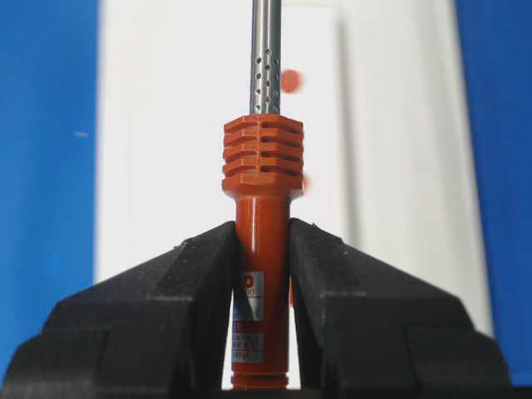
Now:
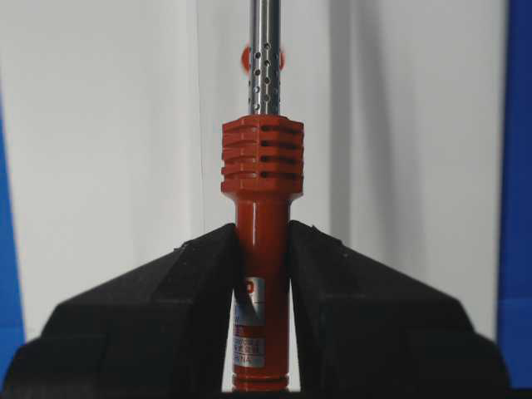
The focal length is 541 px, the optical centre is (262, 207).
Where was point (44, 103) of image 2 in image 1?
[142, 238]
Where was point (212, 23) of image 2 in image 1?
hidden
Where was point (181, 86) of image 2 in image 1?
hidden
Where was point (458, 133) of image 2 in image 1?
[457, 259]
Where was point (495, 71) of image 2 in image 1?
[479, 213]
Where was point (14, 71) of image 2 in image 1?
[123, 215]
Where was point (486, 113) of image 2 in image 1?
[477, 244]
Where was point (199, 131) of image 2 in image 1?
hidden
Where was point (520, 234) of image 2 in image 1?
[522, 344]
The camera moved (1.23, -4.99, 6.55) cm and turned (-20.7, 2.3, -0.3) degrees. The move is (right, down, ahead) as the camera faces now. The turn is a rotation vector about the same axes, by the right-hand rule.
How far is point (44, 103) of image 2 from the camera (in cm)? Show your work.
Match in image 1: (142, 238)
Lens distortion: small
With the camera's turn undone = (142, 238) rotated by (20.7, -2.3, 0.3) degrees = (113, 36)
Parallax in x = 113 - 44 = 69 px
Pixels from centre = 113 - 262 = -149 px
Depth = (focal length * move right - pixels from centre * move ahead) / parallax = (541 * 1.23 - (-149) * 6.55) / 69 = (665.43 - (-975.95)) / 69 = 1641.38 / 69 = 23.8 cm
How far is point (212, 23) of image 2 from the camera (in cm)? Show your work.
Match in image 1: hidden, so can't triangulate
Depth ≈ 22.8 cm
